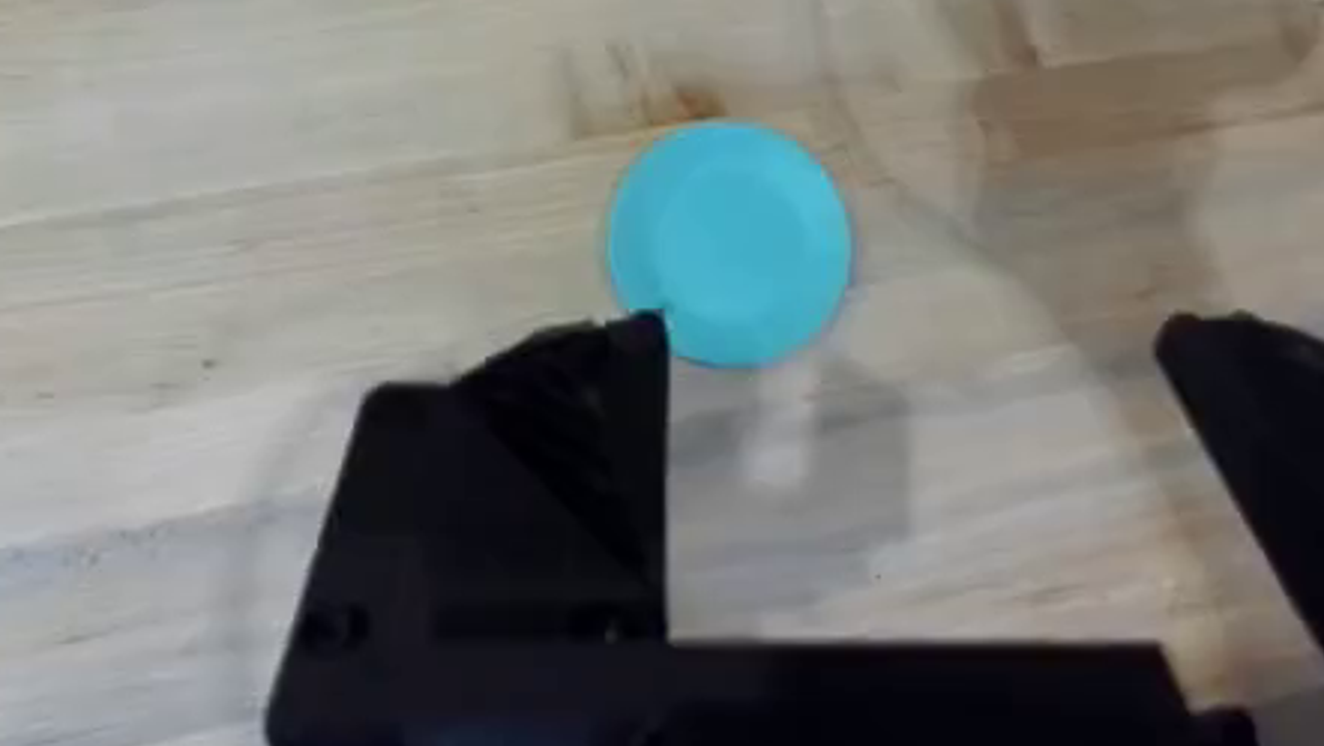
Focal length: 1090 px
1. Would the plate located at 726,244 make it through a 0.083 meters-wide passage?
Nope.
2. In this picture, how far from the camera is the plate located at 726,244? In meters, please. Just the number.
0.51
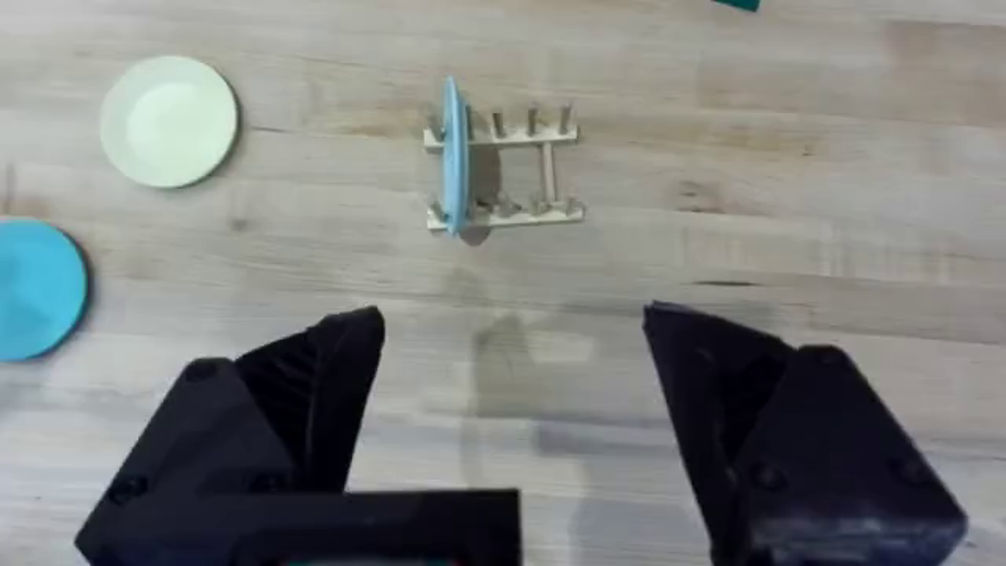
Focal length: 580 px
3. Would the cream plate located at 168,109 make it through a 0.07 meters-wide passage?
Nope.
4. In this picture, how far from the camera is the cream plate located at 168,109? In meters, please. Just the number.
0.49
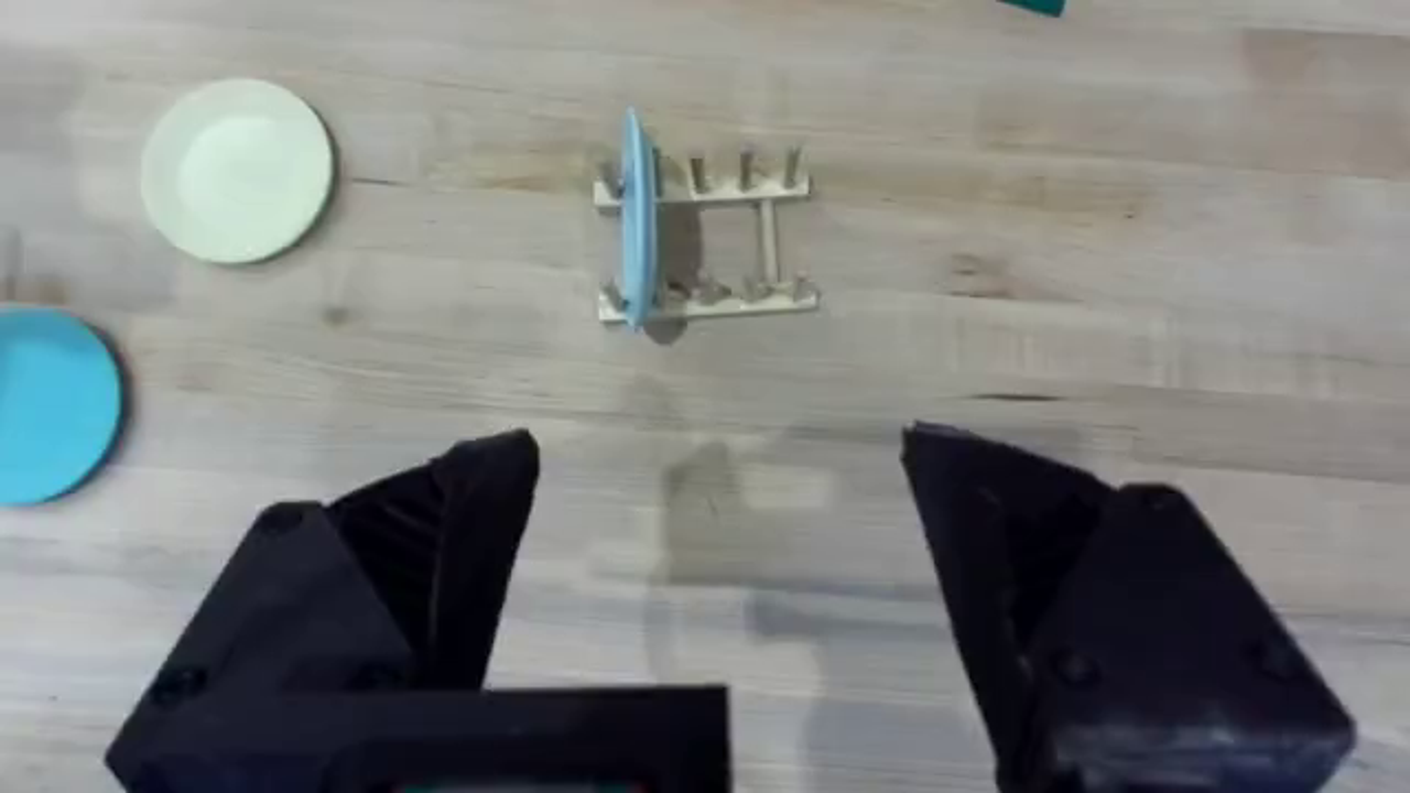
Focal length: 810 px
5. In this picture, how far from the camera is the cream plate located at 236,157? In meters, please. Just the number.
0.49
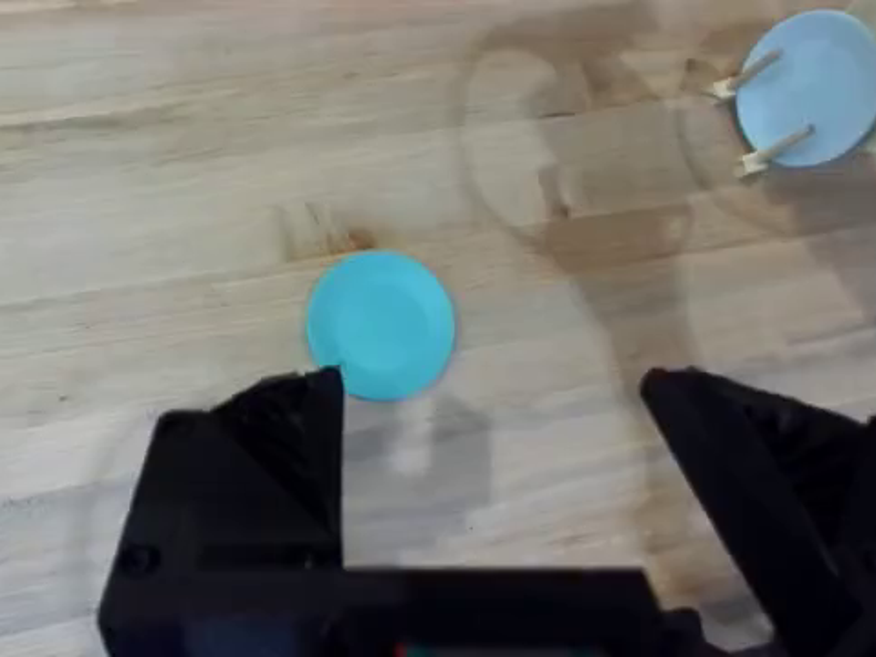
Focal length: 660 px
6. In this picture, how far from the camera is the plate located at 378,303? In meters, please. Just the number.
0.51
